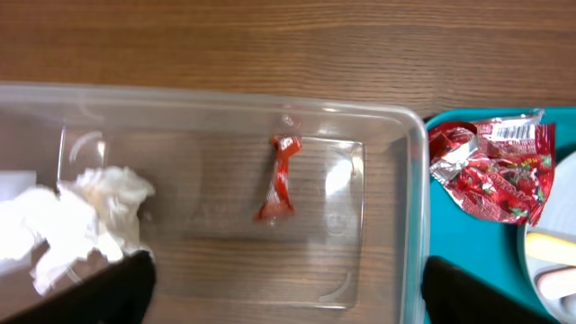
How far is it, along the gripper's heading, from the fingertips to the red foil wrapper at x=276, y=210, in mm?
158 mm along the approach axis.
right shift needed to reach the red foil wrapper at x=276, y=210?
no
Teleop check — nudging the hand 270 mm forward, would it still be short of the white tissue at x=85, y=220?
no
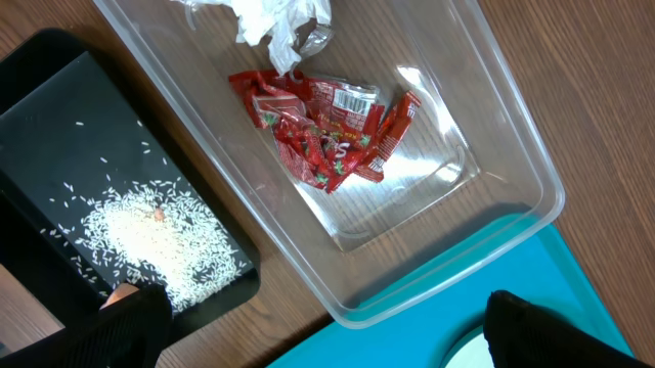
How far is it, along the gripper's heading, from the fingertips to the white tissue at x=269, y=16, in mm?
194 mm along the approach axis.
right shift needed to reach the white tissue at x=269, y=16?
no
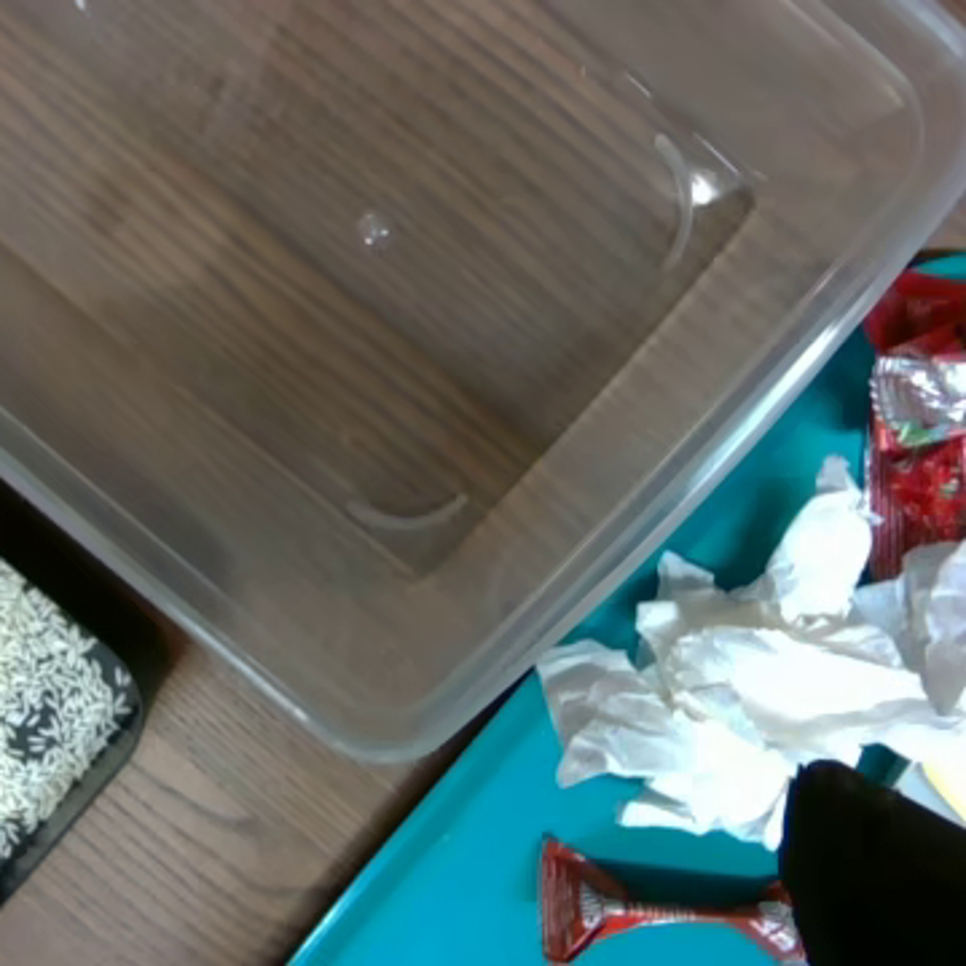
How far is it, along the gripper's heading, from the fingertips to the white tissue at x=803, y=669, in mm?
111 mm along the approach axis.
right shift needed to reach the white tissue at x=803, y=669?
yes
